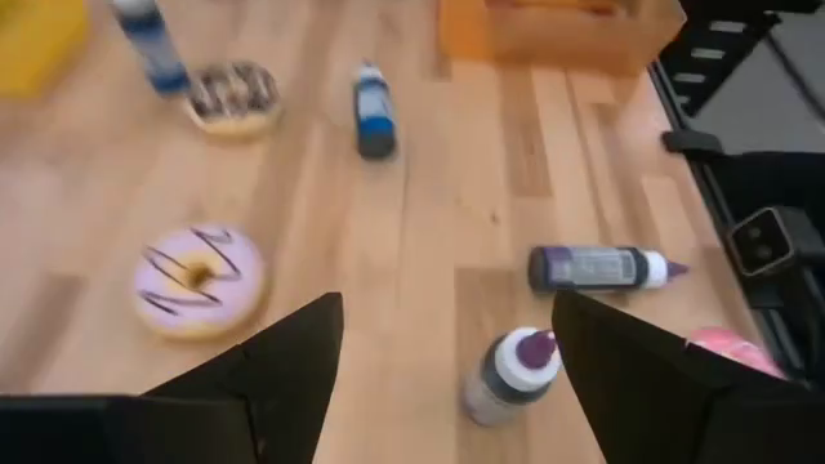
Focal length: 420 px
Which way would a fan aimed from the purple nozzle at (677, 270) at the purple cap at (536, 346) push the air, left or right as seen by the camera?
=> Left.
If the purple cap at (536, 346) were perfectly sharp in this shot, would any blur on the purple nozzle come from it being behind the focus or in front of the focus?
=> Behind the focus.
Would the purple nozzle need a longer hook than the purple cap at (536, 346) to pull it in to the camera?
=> Yes.
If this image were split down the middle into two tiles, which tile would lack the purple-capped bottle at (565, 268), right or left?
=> Left.
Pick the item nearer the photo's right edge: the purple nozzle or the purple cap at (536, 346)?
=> The purple nozzle.
